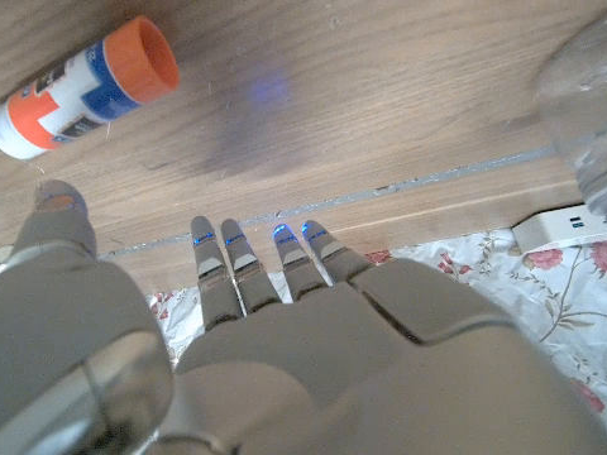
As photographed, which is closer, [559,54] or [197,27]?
[197,27]

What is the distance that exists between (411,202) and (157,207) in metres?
0.283

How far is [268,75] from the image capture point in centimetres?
15.2

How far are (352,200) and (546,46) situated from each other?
0.567ft

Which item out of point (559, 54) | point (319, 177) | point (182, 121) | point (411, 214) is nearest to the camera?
point (182, 121)

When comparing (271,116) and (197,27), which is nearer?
(197,27)

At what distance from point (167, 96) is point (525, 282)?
1.871ft

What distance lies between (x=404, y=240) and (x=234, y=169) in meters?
0.360

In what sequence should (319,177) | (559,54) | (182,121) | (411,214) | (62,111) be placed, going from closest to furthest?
1. (62,111)
2. (182,121)
3. (559,54)
4. (319,177)
5. (411,214)

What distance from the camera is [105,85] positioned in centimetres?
10.5

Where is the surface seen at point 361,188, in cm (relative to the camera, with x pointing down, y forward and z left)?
(-3.5, 29.7, -5.5)

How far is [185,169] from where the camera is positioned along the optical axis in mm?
210

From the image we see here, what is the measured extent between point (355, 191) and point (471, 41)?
0.151m

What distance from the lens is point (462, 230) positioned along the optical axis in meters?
0.504

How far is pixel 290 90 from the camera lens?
6.49 inches

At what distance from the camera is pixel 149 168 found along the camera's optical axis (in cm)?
20.0

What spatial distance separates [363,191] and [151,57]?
0.229 m

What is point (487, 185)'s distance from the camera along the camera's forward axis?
13.65 inches

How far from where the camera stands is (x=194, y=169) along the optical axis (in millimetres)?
213

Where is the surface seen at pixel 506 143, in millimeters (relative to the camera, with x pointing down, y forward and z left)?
(-65, 270, -167)

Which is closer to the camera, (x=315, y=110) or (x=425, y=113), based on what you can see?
(x=315, y=110)

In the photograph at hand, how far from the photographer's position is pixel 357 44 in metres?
0.149

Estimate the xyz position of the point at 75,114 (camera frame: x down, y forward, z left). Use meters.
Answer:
(-0.046, 0.111, 0.100)
